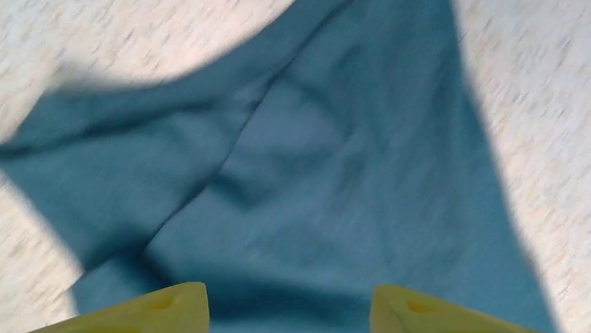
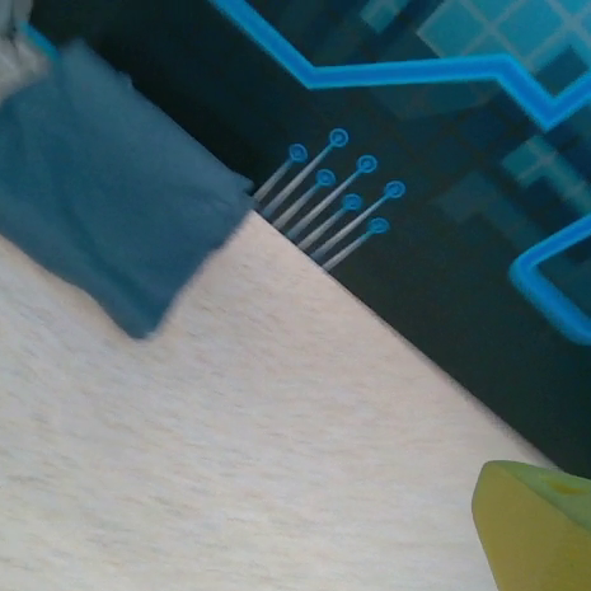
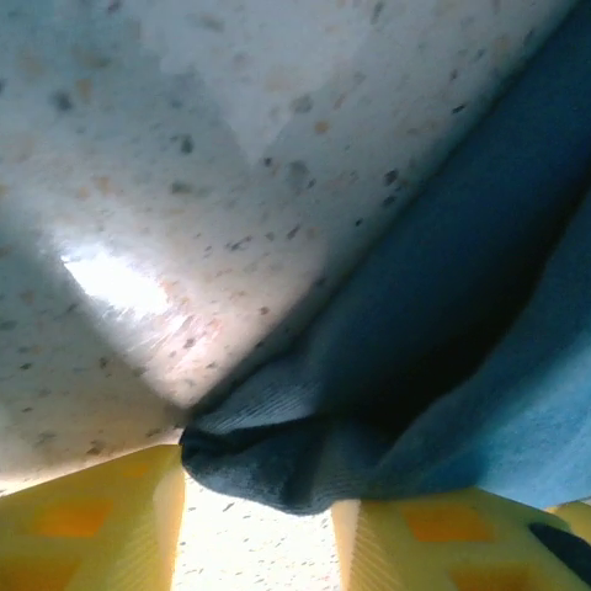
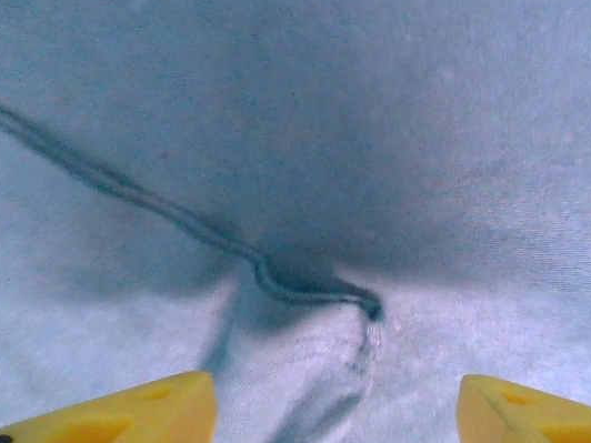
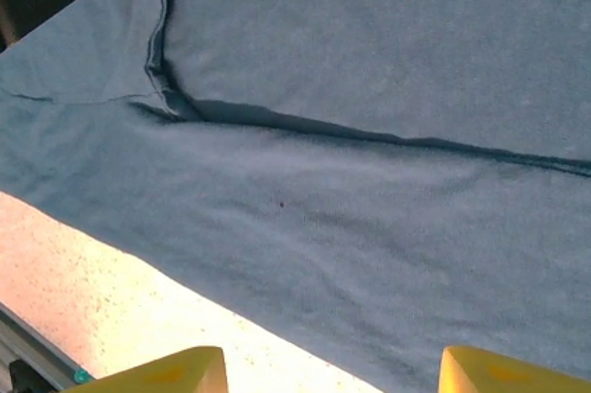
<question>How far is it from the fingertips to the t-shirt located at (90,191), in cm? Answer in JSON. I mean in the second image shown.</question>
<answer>{"result_cm": 35}</answer>
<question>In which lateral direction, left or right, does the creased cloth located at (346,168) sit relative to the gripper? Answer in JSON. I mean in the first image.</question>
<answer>{"result": "right"}</answer>
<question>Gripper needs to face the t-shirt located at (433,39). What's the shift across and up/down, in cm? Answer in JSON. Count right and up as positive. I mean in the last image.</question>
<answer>{"right_cm": 4, "up_cm": 3}</answer>
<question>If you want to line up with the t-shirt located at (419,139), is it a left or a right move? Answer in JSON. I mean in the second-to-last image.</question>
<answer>{"result": "right"}</answer>
